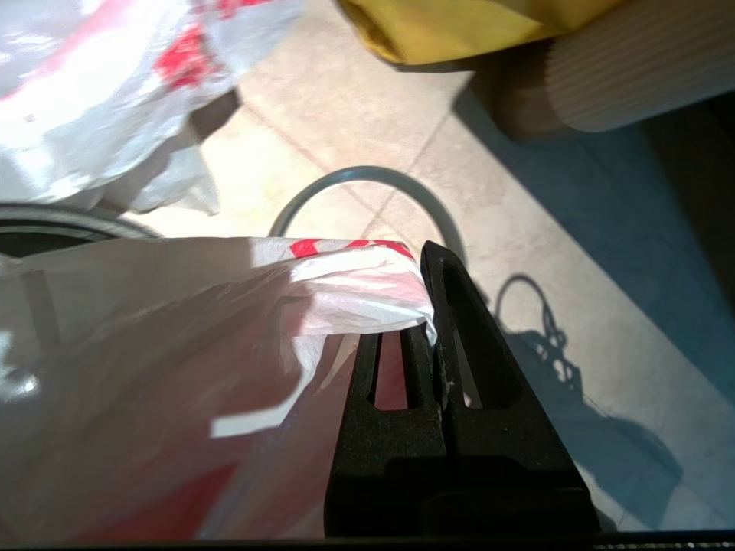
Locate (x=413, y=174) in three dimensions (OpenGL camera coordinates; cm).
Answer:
(5.8, 12.7, -62.7)

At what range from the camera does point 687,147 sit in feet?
2.67

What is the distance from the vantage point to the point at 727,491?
0.82 metres

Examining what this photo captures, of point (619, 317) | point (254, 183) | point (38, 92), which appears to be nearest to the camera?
point (38, 92)

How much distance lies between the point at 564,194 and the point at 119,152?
2.002 ft

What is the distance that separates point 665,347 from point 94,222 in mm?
813

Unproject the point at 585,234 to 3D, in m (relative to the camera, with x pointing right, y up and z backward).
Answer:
(0.317, 0.060, -0.722)

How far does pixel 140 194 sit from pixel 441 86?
1.300ft

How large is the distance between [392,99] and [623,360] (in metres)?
0.51

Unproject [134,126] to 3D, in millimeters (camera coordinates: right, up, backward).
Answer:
(-123, 79, -264)

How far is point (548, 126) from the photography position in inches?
24.01

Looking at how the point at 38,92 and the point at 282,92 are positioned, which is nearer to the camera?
the point at 38,92

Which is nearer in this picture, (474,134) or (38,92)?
(38,92)

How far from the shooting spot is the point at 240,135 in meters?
0.54

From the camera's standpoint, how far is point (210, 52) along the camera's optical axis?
287 mm

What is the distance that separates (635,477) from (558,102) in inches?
22.24

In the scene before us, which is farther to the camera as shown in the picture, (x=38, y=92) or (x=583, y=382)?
(x=583, y=382)

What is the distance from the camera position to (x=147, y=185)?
437mm

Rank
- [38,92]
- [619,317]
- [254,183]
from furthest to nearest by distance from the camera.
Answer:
[619,317] → [254,183] → [38,92]

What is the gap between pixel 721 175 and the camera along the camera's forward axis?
2.762ft

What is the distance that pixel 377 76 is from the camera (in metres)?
0.62

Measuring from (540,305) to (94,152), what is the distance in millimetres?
582

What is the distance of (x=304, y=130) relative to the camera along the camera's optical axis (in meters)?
0.57
